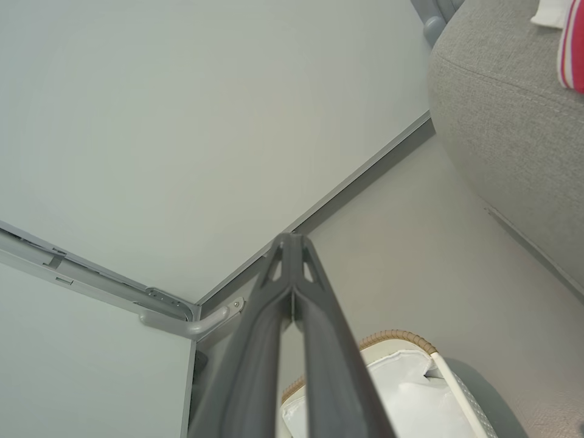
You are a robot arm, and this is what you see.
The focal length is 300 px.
1. seat visible? Return a boolean.
True
2. How far off is the spot at (x=427, y=312) from whoever took this picture?
48.1 centimeters or so.
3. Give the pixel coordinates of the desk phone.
I'd need a view that shows the desk phone, and this one doesn't.
4. Report the depth value at the spot at (x=322, y=116).
About 59.8 centimeters.
